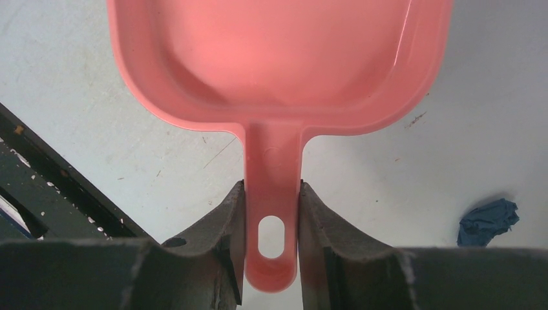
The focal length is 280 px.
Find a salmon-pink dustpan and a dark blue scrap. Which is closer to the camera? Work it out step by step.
Salmon-pink dustpan: pixel (276, 71), depth ≈ 14.3 cm
Dark blue scrap: pixel (488, 221), depth ≈ 25.3 cm
Compare the depths: 14.3 < 25.3
Closer: salmon-pink dustpan
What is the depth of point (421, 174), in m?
0.264
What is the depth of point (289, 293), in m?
0.290
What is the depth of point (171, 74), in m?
0.137
